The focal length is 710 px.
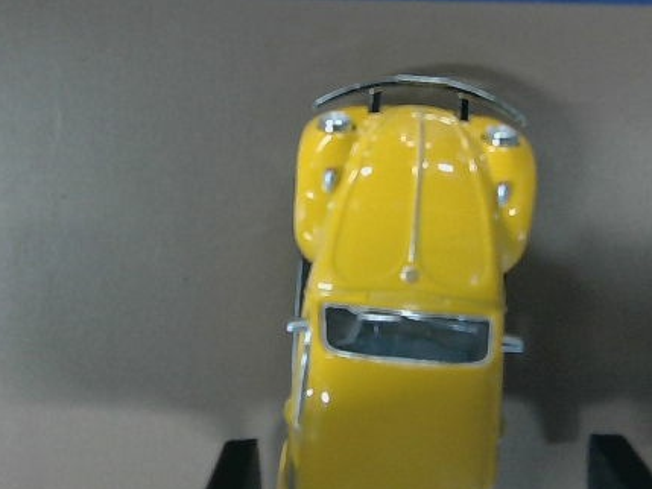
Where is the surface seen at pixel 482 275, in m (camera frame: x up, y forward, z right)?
(-0.006, 0.136, 0.030)

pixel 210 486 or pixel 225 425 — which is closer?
pixel 210 486

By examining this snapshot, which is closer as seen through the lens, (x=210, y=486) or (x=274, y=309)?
(x=210, y=486)

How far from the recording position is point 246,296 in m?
0.171

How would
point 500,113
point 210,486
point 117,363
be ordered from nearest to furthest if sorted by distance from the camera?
point 210,486, point 500,113, point 117,363

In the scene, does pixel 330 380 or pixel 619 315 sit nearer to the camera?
pixel 330 380

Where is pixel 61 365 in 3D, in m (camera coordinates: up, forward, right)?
(-0.029, 0.177, -0.064)

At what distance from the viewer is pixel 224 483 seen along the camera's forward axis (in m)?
0.135

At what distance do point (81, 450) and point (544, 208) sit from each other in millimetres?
127

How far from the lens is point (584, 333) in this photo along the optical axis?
0.164m

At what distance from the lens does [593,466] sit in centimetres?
14.5

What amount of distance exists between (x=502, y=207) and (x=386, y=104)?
37 mm

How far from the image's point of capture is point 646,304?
0.160 metres

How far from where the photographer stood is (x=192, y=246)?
0.553 ft

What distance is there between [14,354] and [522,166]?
12.8cm

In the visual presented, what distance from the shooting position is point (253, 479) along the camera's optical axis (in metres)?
0.143

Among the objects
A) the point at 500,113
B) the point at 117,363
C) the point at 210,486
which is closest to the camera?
the point at 210,486

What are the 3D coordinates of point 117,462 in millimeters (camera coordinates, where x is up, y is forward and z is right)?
(-54, 183, -52)

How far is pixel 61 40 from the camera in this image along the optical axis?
0.158 m

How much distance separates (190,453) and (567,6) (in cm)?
13.7

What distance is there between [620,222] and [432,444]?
0.065 m

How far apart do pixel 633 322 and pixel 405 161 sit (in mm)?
69

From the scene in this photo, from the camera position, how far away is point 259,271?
0.556 ft
